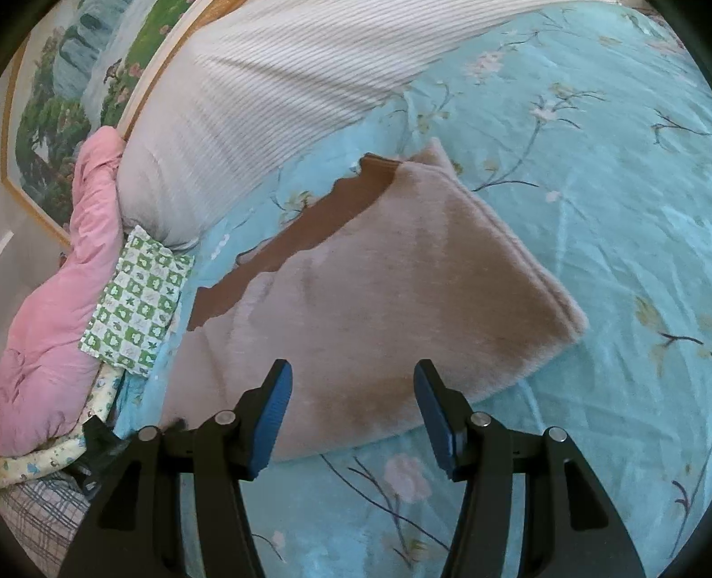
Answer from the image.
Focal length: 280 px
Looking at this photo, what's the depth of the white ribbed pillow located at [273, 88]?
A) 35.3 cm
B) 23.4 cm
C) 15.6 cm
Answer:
A) 35.3 cm
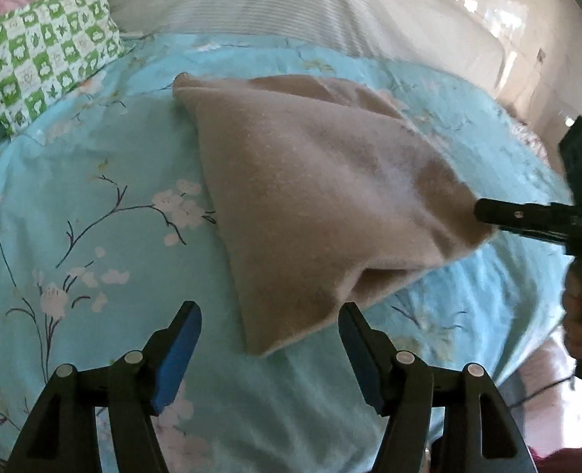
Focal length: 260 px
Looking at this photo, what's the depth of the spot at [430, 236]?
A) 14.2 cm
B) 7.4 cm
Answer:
A) 14.2 cm
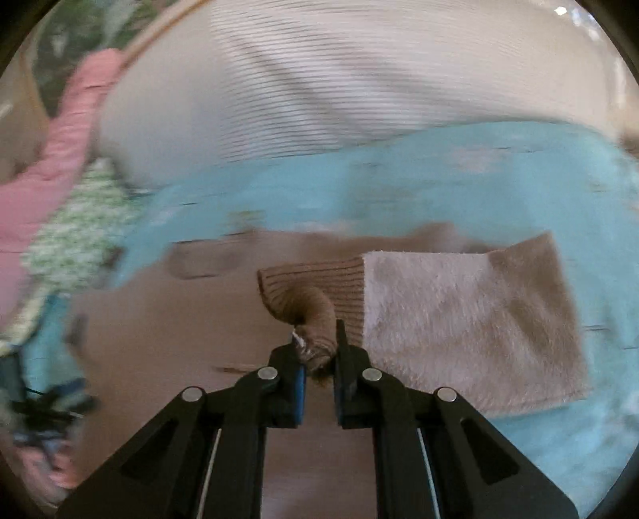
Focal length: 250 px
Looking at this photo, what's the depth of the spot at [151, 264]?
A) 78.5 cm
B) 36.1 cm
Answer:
B) 36.1 cm
